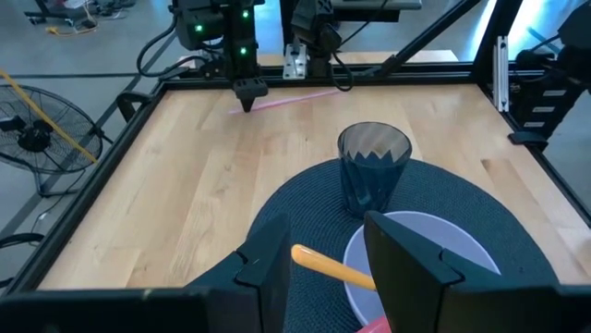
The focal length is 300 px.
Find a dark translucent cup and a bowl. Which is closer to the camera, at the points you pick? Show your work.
Dark translucent cup: at (374, 144), depth ~ 40.9 cm
Bowl: at (429, 226), depth ~ 33.3 cm
Comparison: 33.3 < 40.9
Answer: bowl
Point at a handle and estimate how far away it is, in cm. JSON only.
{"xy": [310, 259], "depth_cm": 25.4}
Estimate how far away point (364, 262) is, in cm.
31.8
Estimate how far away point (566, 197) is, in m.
0.434
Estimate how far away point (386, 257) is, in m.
0.085
